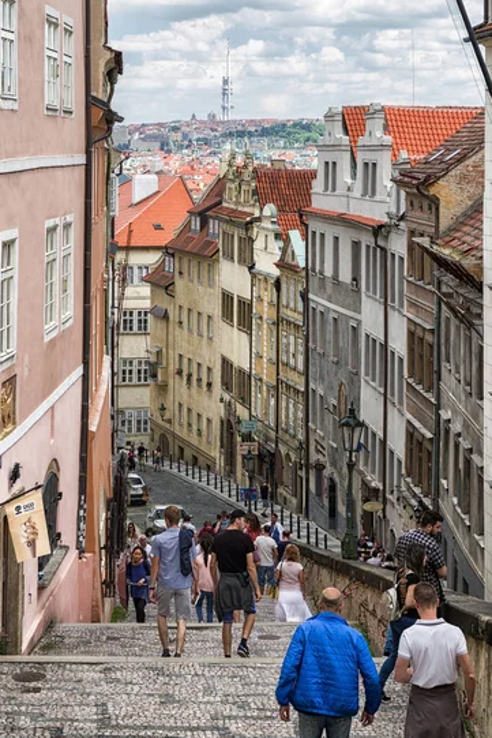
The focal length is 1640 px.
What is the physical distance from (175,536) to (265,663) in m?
1.75

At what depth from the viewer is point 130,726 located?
1170cm

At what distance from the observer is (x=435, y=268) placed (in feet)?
119

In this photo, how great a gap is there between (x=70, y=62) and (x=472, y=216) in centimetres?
935

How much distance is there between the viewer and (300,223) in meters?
64.2

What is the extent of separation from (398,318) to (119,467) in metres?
11.2

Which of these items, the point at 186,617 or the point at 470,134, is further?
the point at 470,134

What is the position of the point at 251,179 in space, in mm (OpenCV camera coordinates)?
(245, -8525, 73920)

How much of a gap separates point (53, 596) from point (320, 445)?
38.4 meters

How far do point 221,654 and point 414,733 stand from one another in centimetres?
782

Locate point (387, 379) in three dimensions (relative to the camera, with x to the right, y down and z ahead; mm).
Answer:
(3944, 303, 45708)

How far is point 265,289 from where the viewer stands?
230 ft

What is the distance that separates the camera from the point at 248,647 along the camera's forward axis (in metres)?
17.2

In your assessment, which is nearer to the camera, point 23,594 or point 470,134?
point 23,594

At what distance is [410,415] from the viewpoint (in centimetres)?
4049

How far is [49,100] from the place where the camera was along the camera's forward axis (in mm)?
20625

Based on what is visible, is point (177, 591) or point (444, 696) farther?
point (177, 591)

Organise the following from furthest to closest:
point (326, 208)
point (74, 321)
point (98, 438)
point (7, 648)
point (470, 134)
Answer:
point (326, 208) → point (470, 134) → point (98, 438) → point (74, 321) → point (7, 648)

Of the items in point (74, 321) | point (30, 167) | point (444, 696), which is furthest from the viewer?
point (74, 321)

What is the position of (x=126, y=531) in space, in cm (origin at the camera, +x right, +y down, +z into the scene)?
(-271, 366, 3714)

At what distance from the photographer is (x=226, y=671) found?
13.8m

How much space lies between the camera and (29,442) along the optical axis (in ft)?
60.7

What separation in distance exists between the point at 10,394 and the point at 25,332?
4.90 feet
